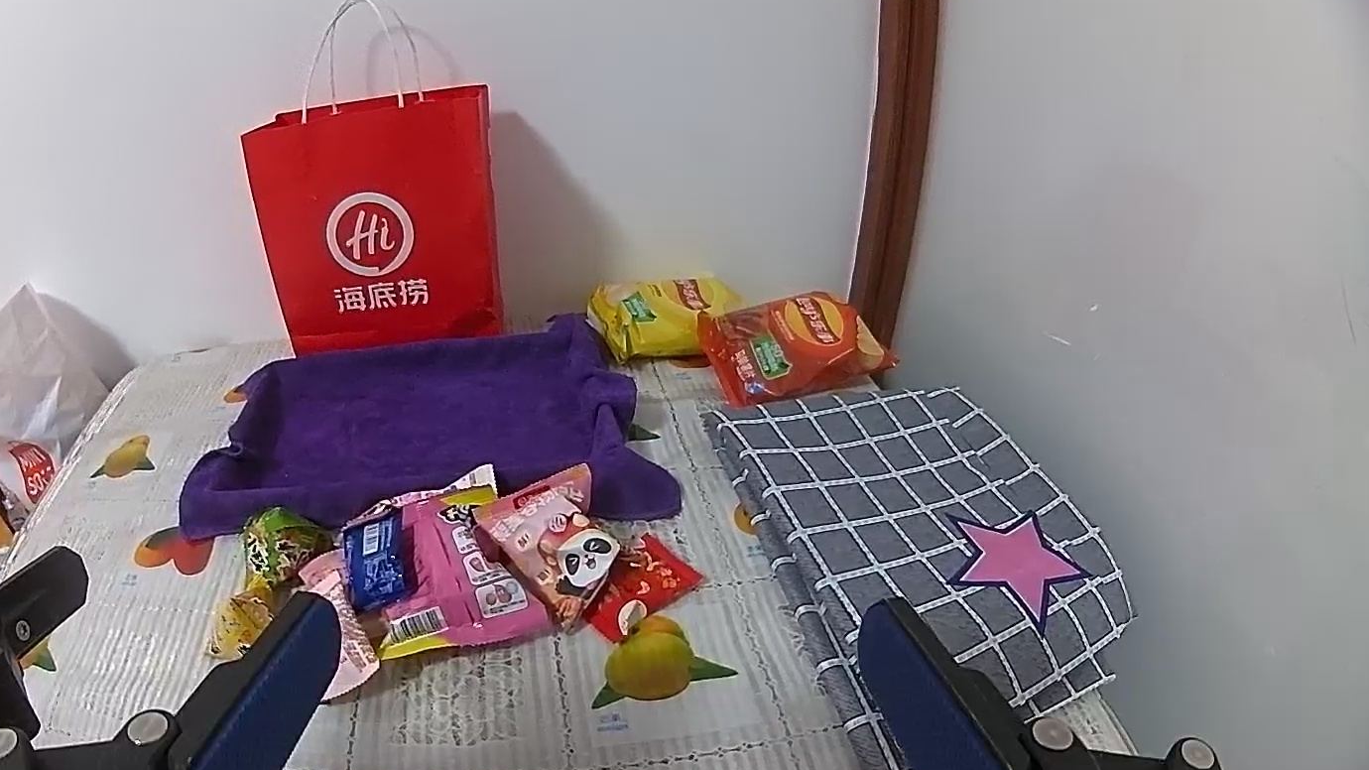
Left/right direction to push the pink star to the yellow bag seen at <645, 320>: left.
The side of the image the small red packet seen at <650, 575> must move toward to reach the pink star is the right.
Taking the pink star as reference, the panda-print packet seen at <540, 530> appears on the left side in the photo.
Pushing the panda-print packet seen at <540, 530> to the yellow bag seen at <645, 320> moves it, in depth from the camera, farther
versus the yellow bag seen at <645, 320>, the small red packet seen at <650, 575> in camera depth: closer
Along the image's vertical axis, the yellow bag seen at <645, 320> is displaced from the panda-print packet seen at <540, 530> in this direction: up.
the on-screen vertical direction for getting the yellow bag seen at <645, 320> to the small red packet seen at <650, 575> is down
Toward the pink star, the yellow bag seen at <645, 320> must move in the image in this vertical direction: down.
